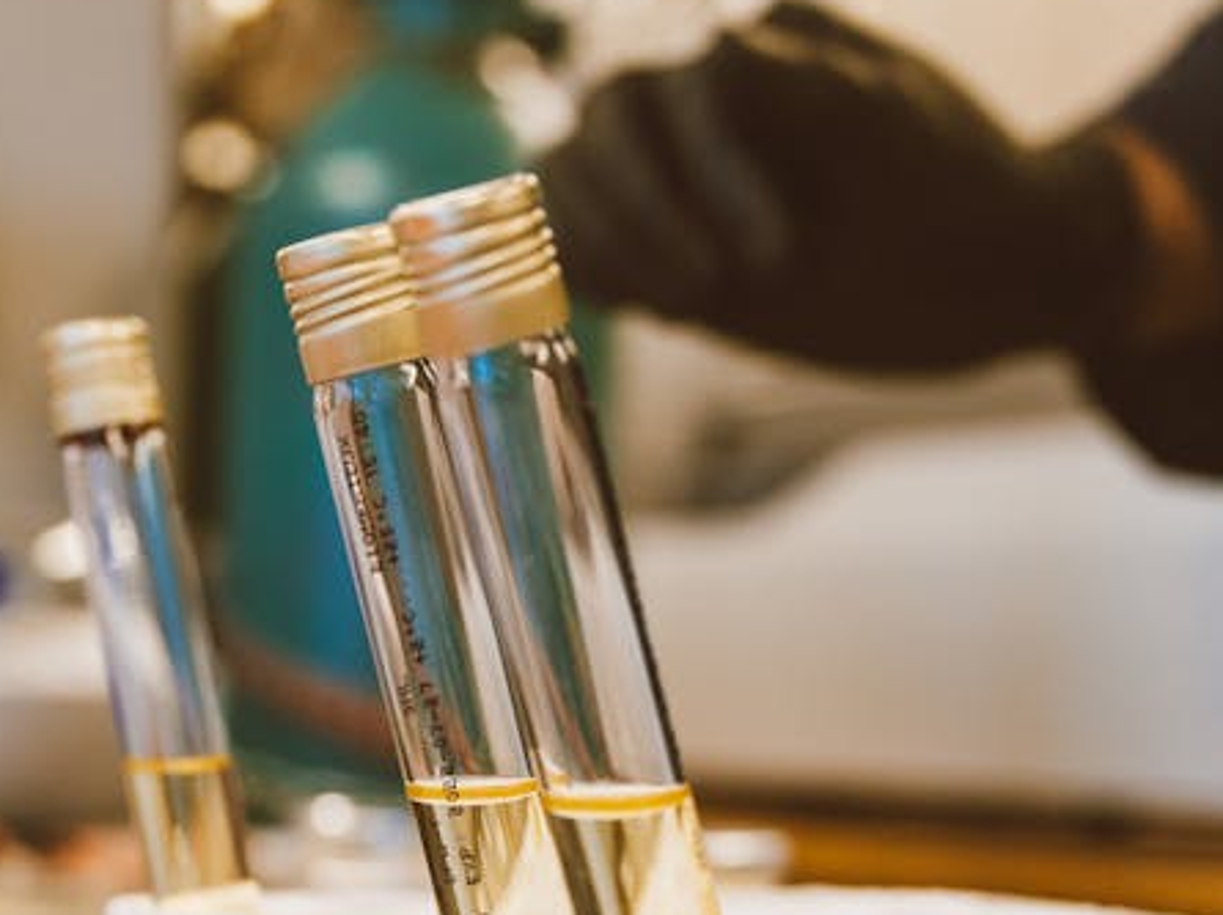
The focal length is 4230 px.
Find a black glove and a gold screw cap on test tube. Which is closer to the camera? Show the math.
Black glove: at (842, 204), depth ≈ 125.0 cm
Gold screw cap on test tube: at (482, 265), depth ≈ 44.7 cm
Depths: 44.7 < 125.0
Answer: gold screw cap on test tube
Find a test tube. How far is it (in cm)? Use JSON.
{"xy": [562, 586], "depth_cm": 45.5}
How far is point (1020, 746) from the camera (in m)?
1.76
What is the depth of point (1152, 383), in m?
1.46
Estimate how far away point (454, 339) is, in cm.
44.9
